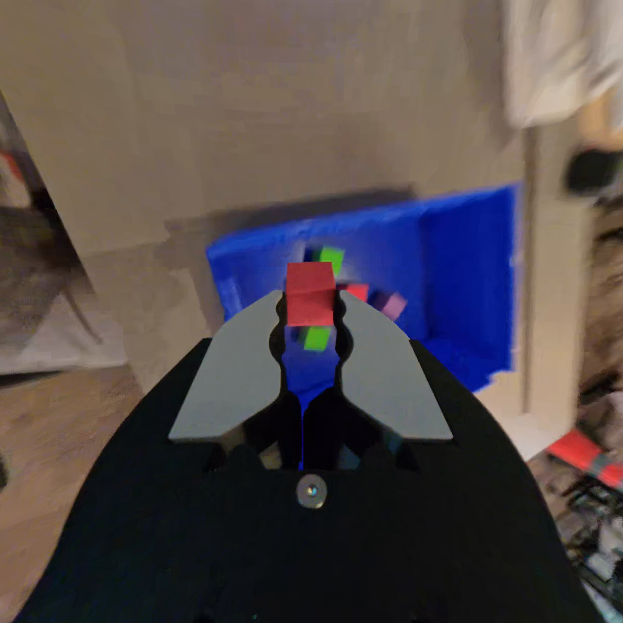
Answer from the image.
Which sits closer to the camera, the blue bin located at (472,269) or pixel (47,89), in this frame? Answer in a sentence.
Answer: It looks like pixel (47,89) is nearer.
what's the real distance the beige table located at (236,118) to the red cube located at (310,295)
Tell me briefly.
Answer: About 22 cm apart.
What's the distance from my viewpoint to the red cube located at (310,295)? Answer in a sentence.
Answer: The camera is 13 cm from the red cube located at (310,295).
